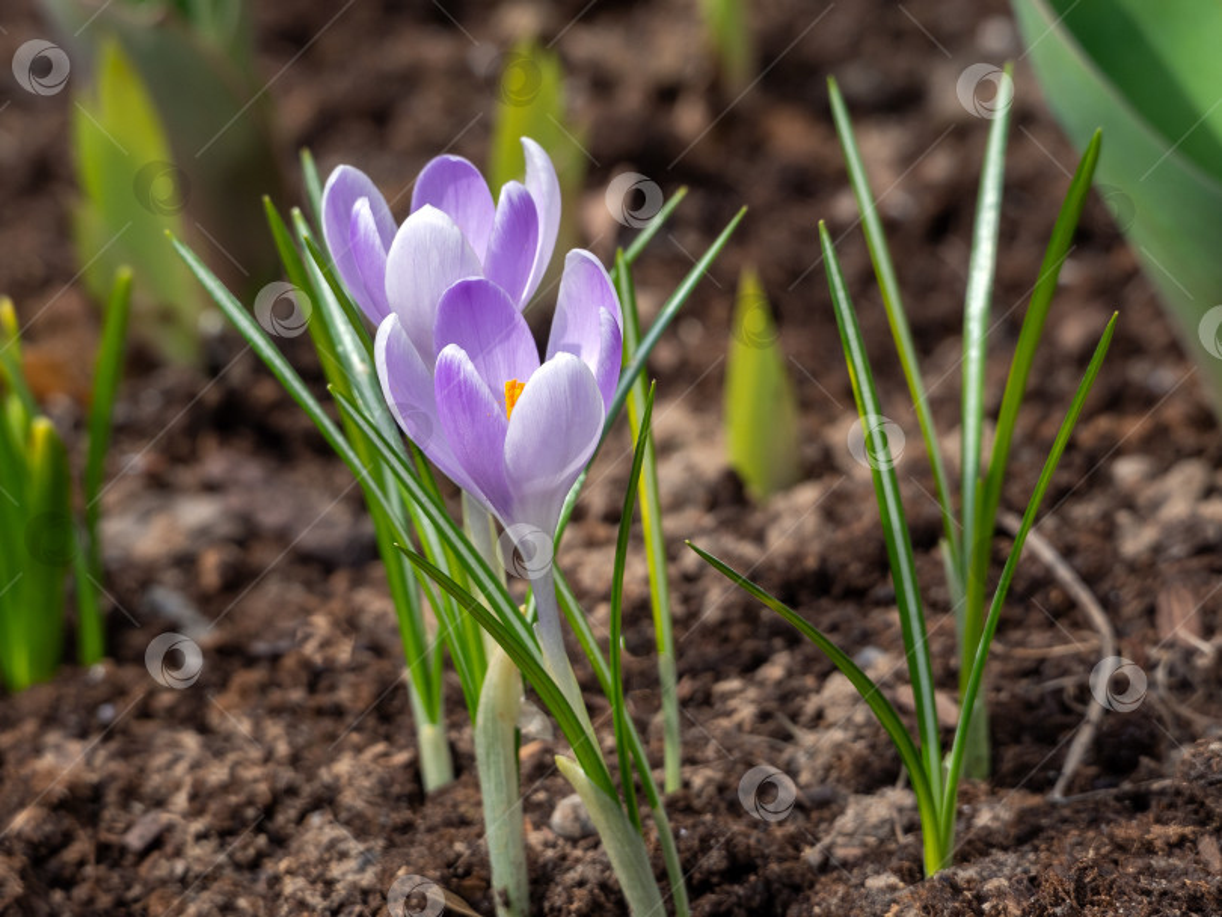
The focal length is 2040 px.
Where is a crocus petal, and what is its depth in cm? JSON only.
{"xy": [414, 398], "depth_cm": 29.1}
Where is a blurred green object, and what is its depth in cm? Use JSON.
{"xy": [133, 204], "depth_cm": 49.3}
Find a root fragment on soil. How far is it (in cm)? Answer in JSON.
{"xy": [1094, 620], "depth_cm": 39.6}
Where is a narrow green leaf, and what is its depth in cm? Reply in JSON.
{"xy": [978, 373], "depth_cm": 34.0}
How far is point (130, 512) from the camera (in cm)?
46.8
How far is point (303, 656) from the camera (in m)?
0.410
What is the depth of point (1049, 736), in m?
0.371
